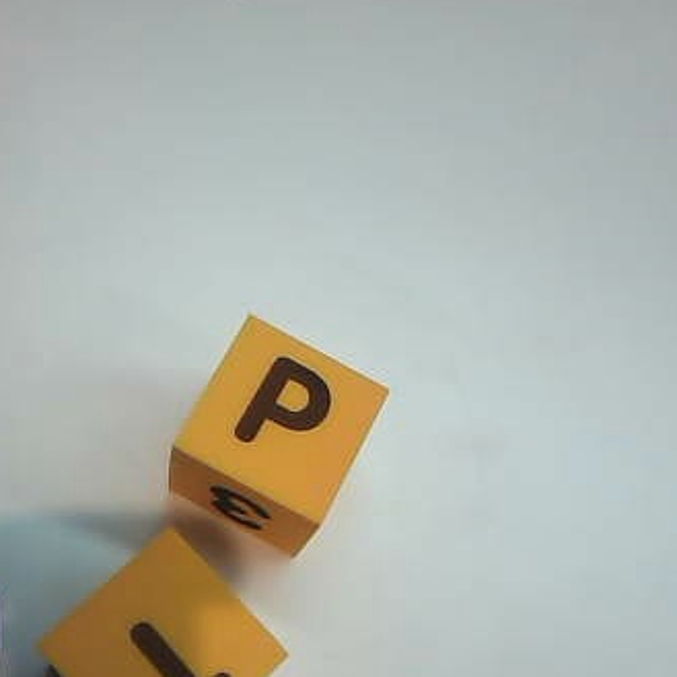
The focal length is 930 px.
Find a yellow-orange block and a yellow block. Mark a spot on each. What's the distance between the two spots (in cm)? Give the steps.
Yellow-orange block: at (266, 447), depth ≈ 27.9 cm
Yellow block: at (161, 653), depth ≈ 25.8 cm
Offset across the image ≈ 6.4 cm
Depth offset = 27.9 - 25.8 = 2.1 cm
Distance = √(offset across the image² + depth offset²) = √(6.4² + 2.1²) = 6.7 cm
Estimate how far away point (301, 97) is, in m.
0.373
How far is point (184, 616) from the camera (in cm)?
26.2
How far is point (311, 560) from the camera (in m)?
0.323
